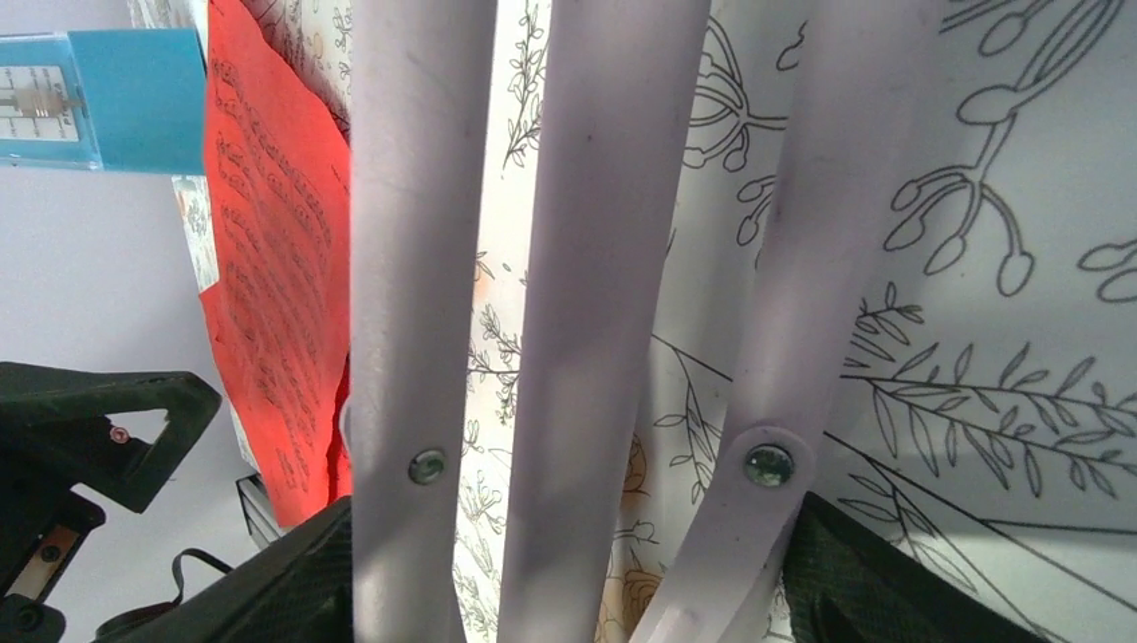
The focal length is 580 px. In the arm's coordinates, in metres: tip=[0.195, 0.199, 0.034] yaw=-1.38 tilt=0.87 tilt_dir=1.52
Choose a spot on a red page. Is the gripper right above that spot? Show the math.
Red page: at (278, 164)
Spot straight below the gripper: (582, 531)
Offset right in the picture ≈ -0.230 m
Offset up in the picture ≈ 0.066 m
Picture right, in the arm's axes = (cos(yaw), sin(yaw)) = (cos(-1.38), sin(-1.38)) = (0.190, -0.982)
Picture up, in the arm's axes = (-sin(yaw), cos(yaw)) = (0.982, 0.190)
Move = offset right × picture right + offset up × picture up = -0.230 × (0.190, -0.982) + 0.066 × (0.982, 0.190) = (0.021, 0.238) m
New position = tip + move = (0.195, 0.199) + (0.021, 0.238) = (0.216, 0.437) m
Length of the move = √(0.021² + 0.238²) = 0.239 m
Lined up (within 0.02 m)? 0.239 ≥ 0.02, so no
